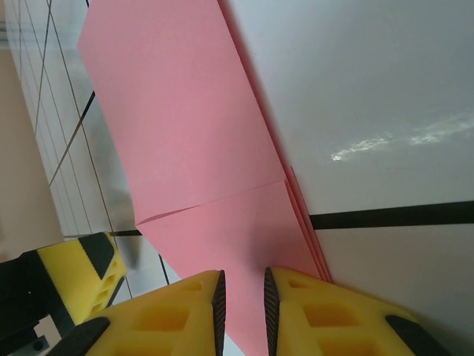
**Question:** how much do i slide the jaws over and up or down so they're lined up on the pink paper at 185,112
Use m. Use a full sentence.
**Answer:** To aim the arm at the pink paper at 185,112, jog it 0.022 m left and 0.041 m up.

